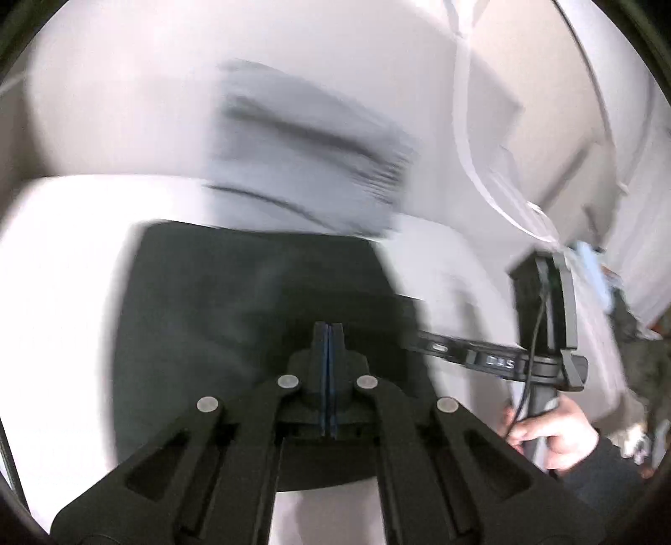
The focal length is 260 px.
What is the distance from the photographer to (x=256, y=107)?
0.831ft

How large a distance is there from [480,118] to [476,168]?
0.365ft

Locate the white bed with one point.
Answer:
(55, 336)

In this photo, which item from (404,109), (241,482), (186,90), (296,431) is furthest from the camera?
(404,109)

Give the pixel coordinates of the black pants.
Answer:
(235, 302)

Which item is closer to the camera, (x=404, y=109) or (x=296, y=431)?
(x=296, y=431)

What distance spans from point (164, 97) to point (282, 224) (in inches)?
10.73

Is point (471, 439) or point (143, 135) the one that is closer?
point (471, 439)

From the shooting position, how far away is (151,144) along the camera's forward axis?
0.290 metres

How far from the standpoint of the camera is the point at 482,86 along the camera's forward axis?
327 mm

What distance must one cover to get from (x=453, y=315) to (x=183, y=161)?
0.500 m

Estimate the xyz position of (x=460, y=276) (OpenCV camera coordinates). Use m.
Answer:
(0.269, 0.008, 0.482)

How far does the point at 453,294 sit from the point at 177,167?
0.517m

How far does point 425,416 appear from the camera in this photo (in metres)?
0.068

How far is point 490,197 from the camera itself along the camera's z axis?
0.511 metres

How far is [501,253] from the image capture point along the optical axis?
1.655ft

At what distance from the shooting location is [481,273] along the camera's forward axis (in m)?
0.539

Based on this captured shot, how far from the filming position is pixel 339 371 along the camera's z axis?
8.8 centimetres

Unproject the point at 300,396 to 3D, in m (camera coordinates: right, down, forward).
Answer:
(-0.010, 0.042, 0.080)
